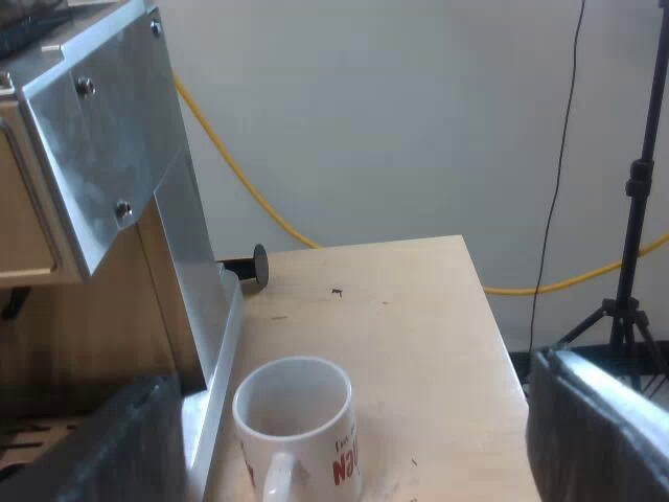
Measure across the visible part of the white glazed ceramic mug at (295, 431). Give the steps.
Real size ≈ 7.9 cm
Edges: (239, 437), (355, 426)
Apparent size = √((355 − 239)² + (437 − 426)²) = 117 px
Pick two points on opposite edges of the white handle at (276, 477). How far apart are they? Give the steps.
Real size ≈ 1.7 cm
Edges: (265, 477), (292, 477)
Apparent size = 292 − 265 = 27 px
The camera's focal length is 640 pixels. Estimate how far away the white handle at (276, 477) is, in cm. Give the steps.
Depth = focal length × real size / apparent size = 640 × 1.7 / 27 = 40.3 cm
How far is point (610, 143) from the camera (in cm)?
114.0
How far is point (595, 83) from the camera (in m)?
1.087
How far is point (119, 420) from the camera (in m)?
0.089
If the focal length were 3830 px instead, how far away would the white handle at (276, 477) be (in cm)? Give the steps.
Depth = focal length × real size / apparent size = 3830 × 1.7 / 27 = 241.1 cm
